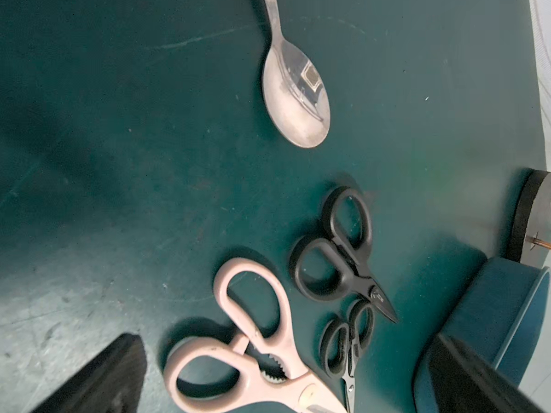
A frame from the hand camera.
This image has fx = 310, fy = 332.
### Checking: how far is the metal spoon at x=296, y=103 from my camera right now, in mm?
145 mm

### Tell me the distance from the viewpoint to pixel x=332, y=269. I need it in mm.
221 mm

### For this image, is the camera closer to pixel x=41, y=260 or not, when compared with pixel x=449, y=44? Write 1 for yes and 0 for no.
1

### Which of pixel x=35, y=52 and pixel x=412, y=71 is the camera farther from?
pixel x=412, y=71

### How far is pixel x=28, y=126 from me, looking through this camera, in mm?
103 mm

### Depth to pixel x=305, y=274, please. I need it in mm.
205 mm

